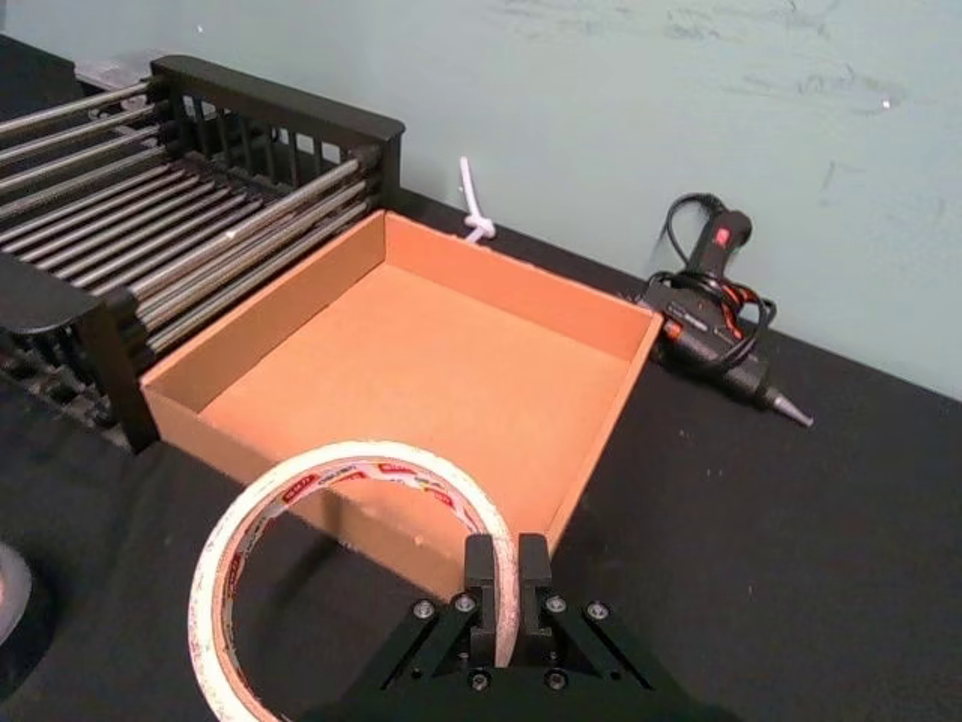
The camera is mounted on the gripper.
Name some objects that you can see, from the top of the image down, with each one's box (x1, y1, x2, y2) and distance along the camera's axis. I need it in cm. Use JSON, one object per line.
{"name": "black metal rack", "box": [0, 56, 404, 450], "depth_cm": 40.8}
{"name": "white plastic hook", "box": [460, 156, 496, 244], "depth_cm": 45.4}
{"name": "black electric screwdriver", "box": [642, 194, 813, 427], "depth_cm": 35.2}
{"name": "brown cardboard box", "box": [143, 212, 660, 597], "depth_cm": 35.3}

